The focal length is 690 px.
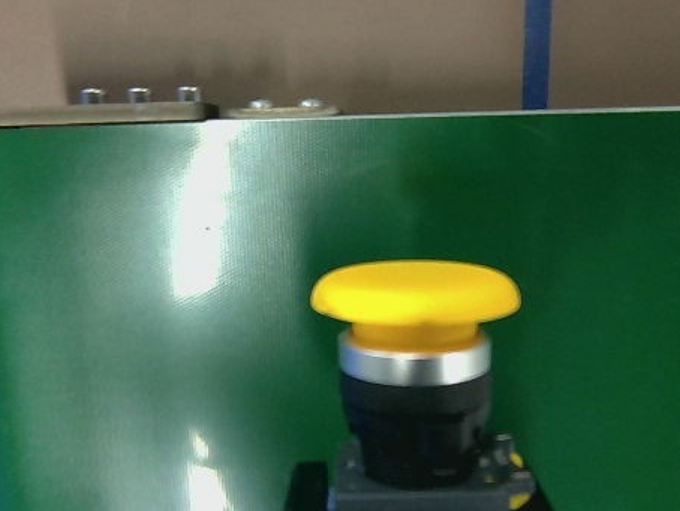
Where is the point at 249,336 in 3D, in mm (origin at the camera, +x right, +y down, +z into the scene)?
(-28, 25, 215)

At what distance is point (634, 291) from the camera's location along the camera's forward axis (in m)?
0.21

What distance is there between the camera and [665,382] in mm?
212

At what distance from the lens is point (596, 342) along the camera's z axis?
211mm

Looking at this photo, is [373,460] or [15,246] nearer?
[373,460]

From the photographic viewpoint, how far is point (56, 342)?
21.7 cm

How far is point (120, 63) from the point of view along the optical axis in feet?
0.88

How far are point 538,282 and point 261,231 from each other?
8.5 cm

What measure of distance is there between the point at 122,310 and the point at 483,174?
11.6 cm

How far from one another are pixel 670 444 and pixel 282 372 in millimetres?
124

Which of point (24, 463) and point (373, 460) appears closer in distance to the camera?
point (373, 460)

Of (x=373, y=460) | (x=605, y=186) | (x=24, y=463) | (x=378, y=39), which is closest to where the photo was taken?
(x=373, y=460)

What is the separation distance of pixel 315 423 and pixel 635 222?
116 mm

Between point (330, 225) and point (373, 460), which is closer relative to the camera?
point (373, 460)

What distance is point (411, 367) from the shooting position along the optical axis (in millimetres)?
124

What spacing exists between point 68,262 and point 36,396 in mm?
44

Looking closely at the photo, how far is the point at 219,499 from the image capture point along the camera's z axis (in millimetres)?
224

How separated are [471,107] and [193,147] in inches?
4.52

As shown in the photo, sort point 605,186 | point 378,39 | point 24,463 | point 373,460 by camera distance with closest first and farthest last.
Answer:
point 373,460
point 605,186
point 24,463
point 378,39

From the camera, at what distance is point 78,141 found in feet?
0.68

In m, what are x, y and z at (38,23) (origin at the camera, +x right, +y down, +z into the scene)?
(-0.114, -0.088, 0.267)

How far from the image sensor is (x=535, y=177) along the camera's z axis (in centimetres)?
20.3

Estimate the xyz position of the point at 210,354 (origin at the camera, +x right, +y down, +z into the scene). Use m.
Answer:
(-0.040, 0.030, 0.216)
